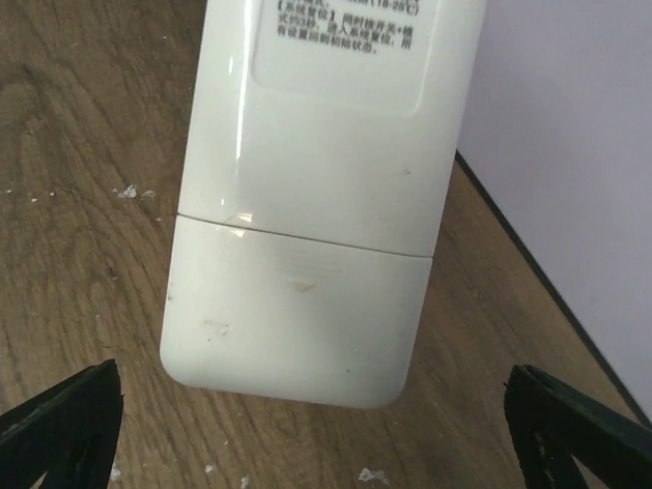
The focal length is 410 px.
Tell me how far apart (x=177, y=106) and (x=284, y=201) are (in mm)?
351

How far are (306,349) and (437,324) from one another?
30.6cm

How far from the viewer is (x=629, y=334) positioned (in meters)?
0.426

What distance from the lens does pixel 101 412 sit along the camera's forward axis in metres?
0.086

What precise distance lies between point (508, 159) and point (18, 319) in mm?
504

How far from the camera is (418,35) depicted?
7.5 centimetres

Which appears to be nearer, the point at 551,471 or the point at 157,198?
the point at 551,471

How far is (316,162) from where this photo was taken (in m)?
0.078

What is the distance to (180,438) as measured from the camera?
247 mm

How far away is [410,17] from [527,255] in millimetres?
474

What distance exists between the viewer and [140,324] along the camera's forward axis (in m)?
0.270

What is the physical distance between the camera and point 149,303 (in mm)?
280

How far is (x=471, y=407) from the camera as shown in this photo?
0.334 metres

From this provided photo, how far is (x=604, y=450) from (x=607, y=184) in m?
0.435

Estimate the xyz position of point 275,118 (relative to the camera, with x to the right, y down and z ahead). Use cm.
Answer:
(-1.0, -2.4, 7.6)

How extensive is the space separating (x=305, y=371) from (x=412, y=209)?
4.0 centimetres

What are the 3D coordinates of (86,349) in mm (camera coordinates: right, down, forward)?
(-151, 66, 251)

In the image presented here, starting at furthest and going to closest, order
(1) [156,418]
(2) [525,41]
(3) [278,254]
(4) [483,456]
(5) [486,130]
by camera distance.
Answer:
1. (5) [486,130]
2. (2) [525,41]
3. (4) [483,456]
4. (1) [156,418]
5. (3) [278,254]

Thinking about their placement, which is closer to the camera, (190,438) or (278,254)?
(278,254)

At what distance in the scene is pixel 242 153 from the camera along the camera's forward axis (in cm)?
7.7

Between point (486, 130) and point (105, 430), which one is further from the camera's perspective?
point (486, 130)

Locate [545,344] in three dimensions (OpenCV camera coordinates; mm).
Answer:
(220, 100, 403)

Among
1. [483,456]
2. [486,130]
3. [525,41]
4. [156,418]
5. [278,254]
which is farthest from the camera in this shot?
[486,130]
